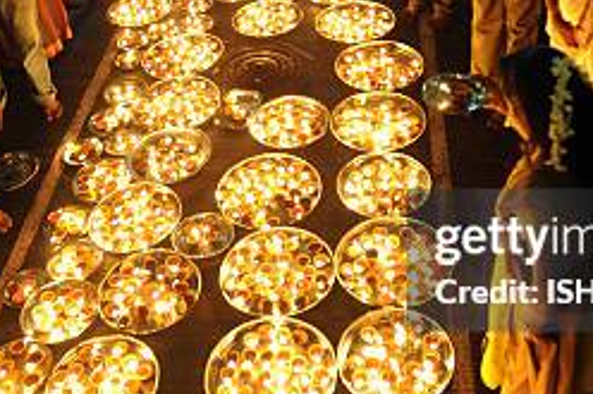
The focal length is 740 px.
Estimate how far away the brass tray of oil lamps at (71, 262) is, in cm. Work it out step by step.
Edges: (46, 259), (104, 258)
Actual span ≈ 34.2 cm
Apparent span = sqrt((104 - 46)^2 + (259 - 258)^2) = 58 px
Distance = focal length * actual span / apparent span = 740 * 34.2 / 58 = 436.3 cm
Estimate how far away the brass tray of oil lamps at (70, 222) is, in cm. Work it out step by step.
Edges: (45, 224), (87, 224)
Actual span ≈ 26.4 cm
Apparent span = 87 - 45 = 42 px
Distance = focal length * actual span / apparent span = 740 * 26.4 / 42 = 465.1 cm
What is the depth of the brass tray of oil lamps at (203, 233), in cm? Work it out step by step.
Edges: (171, 236), (235, 235)
Actual span ≈ 38.2 cm
Apparent span = sqrt((235 - 171)^2 + (236 - 235)^2) = 64 px
Distance = focal length * actual span / apparent span = 740 * 38.2 / 64 = 441.7 cm
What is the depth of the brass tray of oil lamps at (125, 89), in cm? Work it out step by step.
Edges: (103, 91), (146, 89)
Actual span ≈ 33.0 cm
Apparent span = sqrt((146 - 103)^2 + (91 - 89)^2) = 43 px
Distance = focal length * actual span / apparent span = 740 * 33.0 / 43 = 567.9 cm
